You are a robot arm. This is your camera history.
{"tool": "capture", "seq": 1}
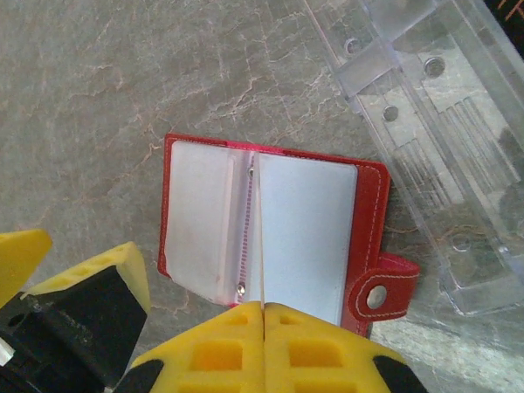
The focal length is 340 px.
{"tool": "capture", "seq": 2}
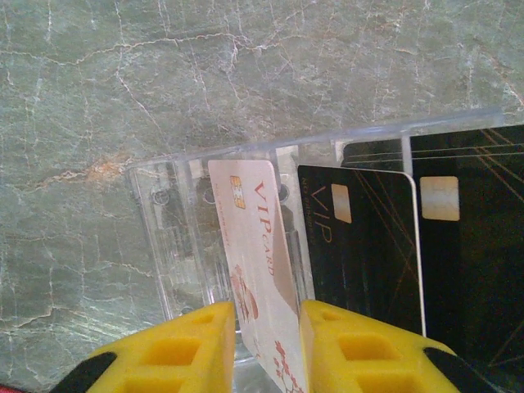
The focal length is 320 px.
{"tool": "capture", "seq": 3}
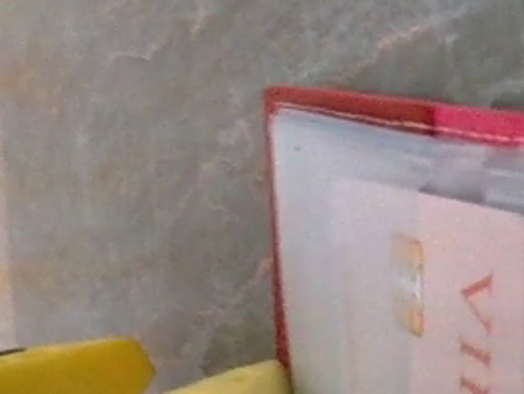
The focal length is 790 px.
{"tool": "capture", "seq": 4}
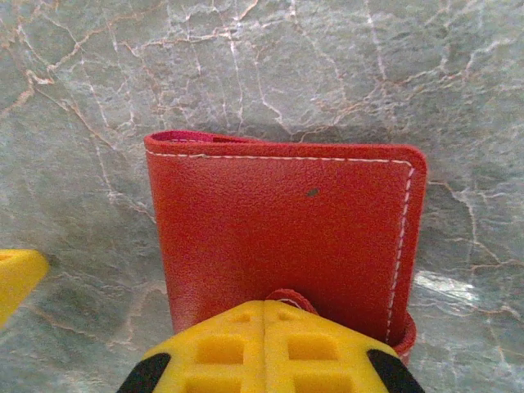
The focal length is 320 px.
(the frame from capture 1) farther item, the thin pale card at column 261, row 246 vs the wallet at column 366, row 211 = the thin pale card
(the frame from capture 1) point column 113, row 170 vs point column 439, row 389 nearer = point column 439, row 389
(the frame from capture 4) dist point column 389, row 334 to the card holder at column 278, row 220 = 43 mm
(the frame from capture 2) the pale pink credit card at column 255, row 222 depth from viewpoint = 107 mm
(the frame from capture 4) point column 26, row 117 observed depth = 129 mm
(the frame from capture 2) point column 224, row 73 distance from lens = 151 mm
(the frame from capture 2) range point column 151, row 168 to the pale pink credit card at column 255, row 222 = 71 mm
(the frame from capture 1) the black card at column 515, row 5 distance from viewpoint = 120 mm
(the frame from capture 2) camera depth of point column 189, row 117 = 152 mm
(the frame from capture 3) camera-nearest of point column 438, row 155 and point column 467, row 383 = point column 467, row 383
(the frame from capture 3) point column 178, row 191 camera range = 234 mm
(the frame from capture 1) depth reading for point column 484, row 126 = 129 mm
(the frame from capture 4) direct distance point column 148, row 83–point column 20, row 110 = 69 mm
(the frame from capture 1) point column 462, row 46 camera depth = 131 mm
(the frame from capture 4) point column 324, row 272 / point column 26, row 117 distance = 132 mm
